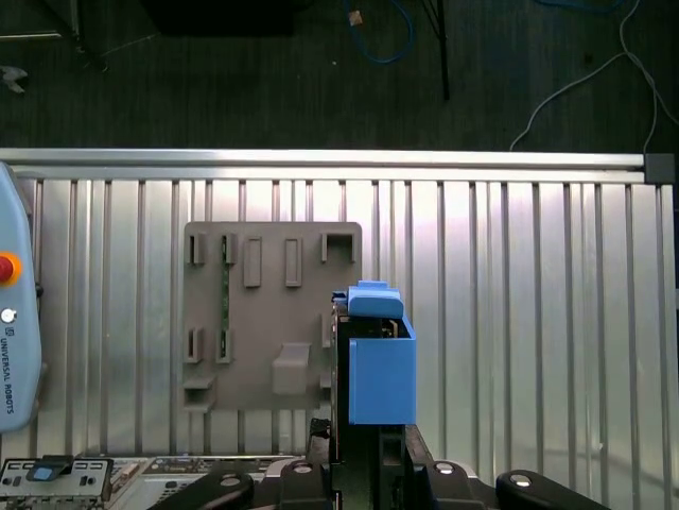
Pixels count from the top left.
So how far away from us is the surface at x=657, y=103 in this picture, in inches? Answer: Maybe 54.6 in.
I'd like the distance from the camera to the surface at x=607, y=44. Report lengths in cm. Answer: Roughly 138.8 cm from the viewpoint.
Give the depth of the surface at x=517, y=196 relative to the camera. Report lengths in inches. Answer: Its depth is about 20.2 in.
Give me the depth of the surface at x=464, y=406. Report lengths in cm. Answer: Its depth is about 50.2 cm.
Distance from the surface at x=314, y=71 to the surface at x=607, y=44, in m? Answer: They're about 0.985 m apart.
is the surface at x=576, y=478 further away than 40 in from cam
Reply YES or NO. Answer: NO
